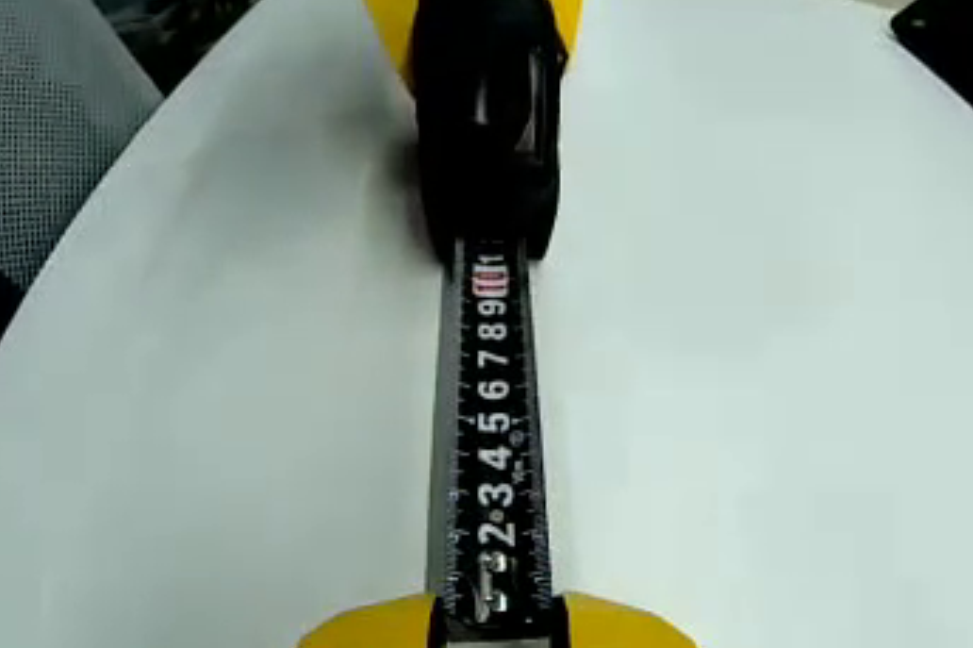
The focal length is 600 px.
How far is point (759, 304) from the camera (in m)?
0.19
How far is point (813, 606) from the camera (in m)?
0.12
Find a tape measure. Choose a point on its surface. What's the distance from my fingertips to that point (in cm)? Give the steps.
Where the fingertips would meet: pixel (518, 573), depth ≈ 12.5 cm
Tape measure: pixel (496, 587), depth ≈ 11.8 cm
Forward = object depth − fingertip depth = 11.8 − 12.5 = -0.7 cm
Right of the fingertips ≈ -0.5 cm
Down from the fingertips ≈ 0.0 cm
Total distance = √(forward² + right² + down²) = √((-0.7)² + (-0.5)² + 0.0²) = 0.9 cm
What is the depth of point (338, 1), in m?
0.42
